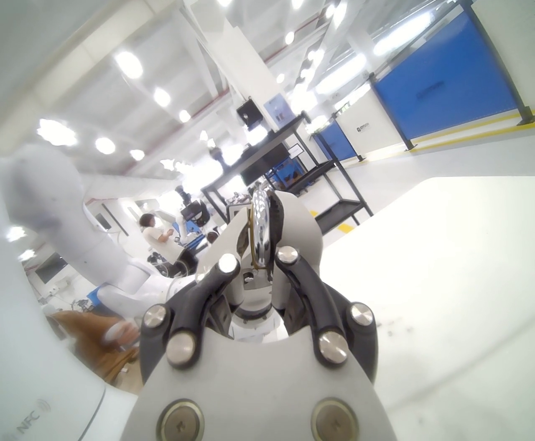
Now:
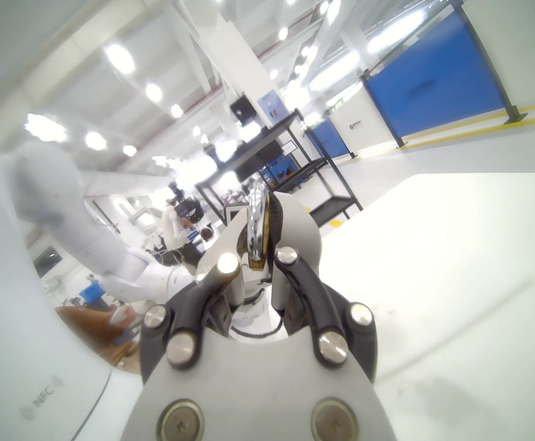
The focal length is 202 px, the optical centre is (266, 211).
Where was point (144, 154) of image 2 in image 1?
[153, 158]
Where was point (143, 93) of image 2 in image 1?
[152, 98]
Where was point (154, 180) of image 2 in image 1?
[161, 183]
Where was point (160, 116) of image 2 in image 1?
[168, 121]
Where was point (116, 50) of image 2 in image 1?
[126, 56]
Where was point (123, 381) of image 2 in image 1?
[118, 401]
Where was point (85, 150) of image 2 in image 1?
[94, 154]
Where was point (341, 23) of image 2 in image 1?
[347, 27]
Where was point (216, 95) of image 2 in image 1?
[223, 99]
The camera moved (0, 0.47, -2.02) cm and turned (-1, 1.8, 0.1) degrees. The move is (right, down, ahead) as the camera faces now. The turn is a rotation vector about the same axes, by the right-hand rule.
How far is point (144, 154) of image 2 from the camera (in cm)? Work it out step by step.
Same point in image 1: (153, 158)
Lens distortion: small
With the camera's turn undone = (153, 158) rotated by (1, -1.8, -0.1) degrees = (144, 153)
Parallax in y = 153 - 154 = -1 px, too small to triangulate
Depth by eye: about 530.7 cm
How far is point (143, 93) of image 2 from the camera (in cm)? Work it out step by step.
Same point in image 1: (152, 98)
Lens distortion: too large to triangulate
Depth by eye: about 389.8 cm
